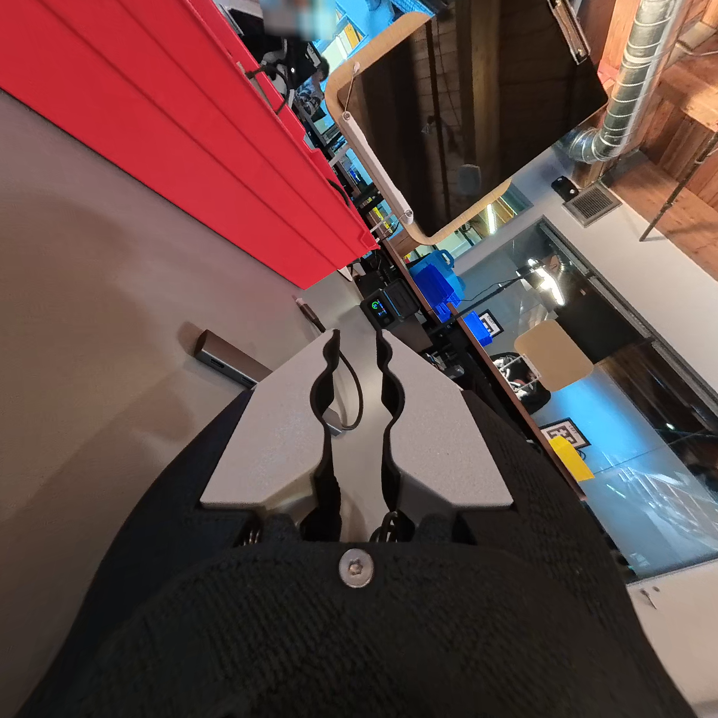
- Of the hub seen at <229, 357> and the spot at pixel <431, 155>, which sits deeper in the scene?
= spot at pixel <431, 155>
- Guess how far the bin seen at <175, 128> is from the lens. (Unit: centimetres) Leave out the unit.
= 19
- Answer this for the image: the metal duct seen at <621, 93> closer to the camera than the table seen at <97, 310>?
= no
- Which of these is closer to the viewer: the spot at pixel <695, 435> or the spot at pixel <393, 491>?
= spot at pixel <393, 491>
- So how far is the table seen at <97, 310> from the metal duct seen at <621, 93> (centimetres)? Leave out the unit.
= 338
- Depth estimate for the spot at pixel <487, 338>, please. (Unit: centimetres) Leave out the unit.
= 211
